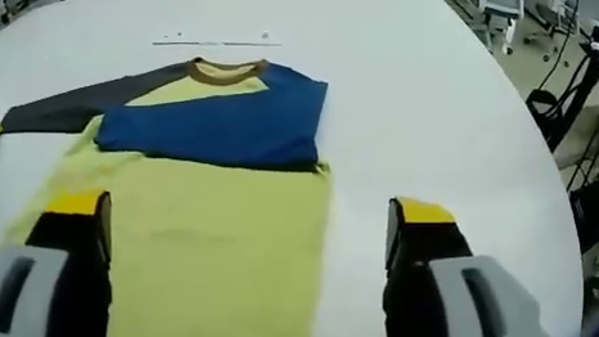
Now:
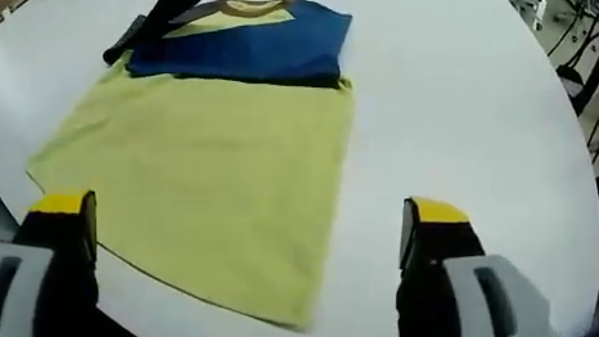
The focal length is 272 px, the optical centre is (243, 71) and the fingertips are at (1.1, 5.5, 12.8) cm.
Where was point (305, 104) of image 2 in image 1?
[281, 192]
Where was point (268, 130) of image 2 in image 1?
[245, 222]
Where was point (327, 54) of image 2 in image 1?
[303, 135]
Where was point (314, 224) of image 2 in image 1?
[297, 315]
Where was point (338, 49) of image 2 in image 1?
[315, 127]
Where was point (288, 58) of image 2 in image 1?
[263, 138]
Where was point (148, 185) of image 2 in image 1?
[128, 276]
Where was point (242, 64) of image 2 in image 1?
[214, 145]
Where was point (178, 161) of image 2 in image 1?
[155, 253]
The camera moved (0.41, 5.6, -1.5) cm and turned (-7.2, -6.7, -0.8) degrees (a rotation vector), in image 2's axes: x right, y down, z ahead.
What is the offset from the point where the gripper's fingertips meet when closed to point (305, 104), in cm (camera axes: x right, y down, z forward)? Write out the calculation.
In image 1: (281, 192)
Lens distortion: too large to triangulate
Depth by eye ≈ 27.3 cm
Right of the camera = (x − centre x) × depth / focal length = (305 − 243) × 27.3 / 272 = 6.2 cm
Down from the camera = (y − centre y) × depth / focal length = (104 − 71) × 27.3 / 272 = 3.3 cm
From the fingertips = (right, down, depth) − fingertips = (6.2, 3.3, 27.3) − (1.1, 5.5, 12.8) = (5.1, -2.2, 14.5) cm
Between the fingers? no
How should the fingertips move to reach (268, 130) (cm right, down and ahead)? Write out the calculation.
In image 1: (245, 222)
Lens distortion: too large to triangulate
Depth by eye ≈ 25.9 cm
Right of the camera = (x − centre x) × depth / focal length = (268 − 243) × 25.9 / 272 = 2.4 cm
Down from the camera = (y − centre y) × depth / focal length = (130 − 71) × 25.9 / 272 = 5.6 cm
From the fingertips = (right, down, depth) − fingertips = (2.4, 5.6, 25.9) − (1.1, 5.5, 12.8) = (1.3, 0.1, 13.1) cm
Between the fingers? no
